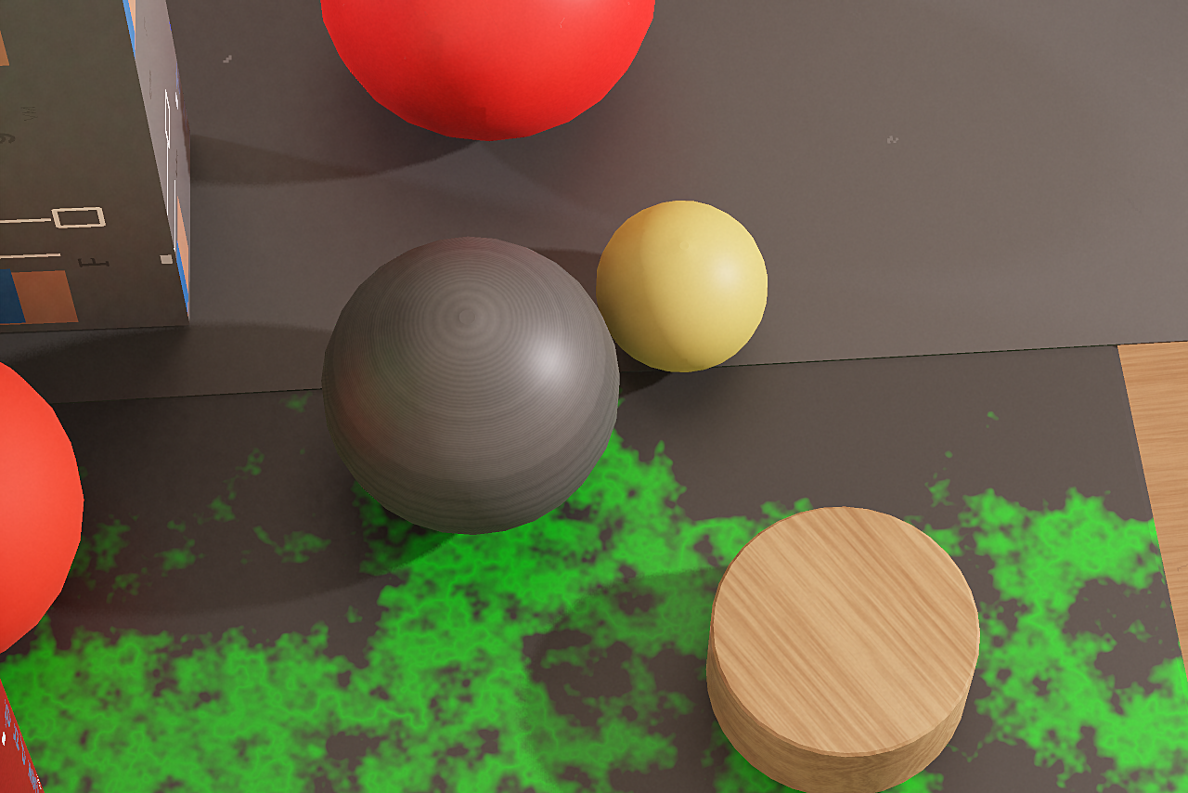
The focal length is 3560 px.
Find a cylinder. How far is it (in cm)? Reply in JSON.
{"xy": [841, 651], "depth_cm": 77.7}
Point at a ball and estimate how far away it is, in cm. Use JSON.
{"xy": [471, 385], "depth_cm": 76.3}
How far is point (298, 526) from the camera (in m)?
0.819
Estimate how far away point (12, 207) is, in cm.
78.5
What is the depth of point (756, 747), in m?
0.782
